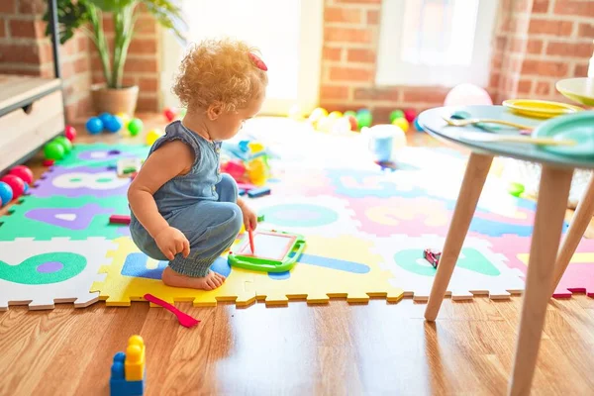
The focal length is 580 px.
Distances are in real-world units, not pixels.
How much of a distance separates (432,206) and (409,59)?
1253mm

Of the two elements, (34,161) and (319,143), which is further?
(319,143)

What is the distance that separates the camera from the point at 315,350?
3.24ft

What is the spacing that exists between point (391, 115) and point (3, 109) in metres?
1.69

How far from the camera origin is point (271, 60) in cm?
283

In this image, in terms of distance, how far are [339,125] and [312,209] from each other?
925mm

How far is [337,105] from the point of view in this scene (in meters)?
2.80

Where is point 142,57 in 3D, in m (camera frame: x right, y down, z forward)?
(-0.74, -0.67, 2.75)

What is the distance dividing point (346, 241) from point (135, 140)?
1.24 meters

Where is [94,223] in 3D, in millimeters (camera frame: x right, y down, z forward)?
(-515, 64, 1467)

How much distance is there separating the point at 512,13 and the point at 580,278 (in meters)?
1.78

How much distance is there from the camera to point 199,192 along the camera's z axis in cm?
118

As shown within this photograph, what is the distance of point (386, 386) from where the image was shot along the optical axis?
0.90 meters

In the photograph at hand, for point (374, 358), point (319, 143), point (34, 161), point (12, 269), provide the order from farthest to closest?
point (319, 143) → point (34, 161) → point (12, 269) → point (374, 358)

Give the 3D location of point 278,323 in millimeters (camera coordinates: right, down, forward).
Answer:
(-34, 232, 1067)

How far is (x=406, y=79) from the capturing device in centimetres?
274

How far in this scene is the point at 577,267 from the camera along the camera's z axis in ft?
4.30

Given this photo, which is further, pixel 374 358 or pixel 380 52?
pixel 380 52

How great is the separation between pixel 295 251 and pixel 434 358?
45 centimetres

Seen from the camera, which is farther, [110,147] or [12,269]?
[110,147]

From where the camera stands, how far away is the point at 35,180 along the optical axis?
1.80m

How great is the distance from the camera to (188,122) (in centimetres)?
113

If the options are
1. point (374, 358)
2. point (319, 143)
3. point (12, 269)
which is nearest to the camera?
point (374, 358)
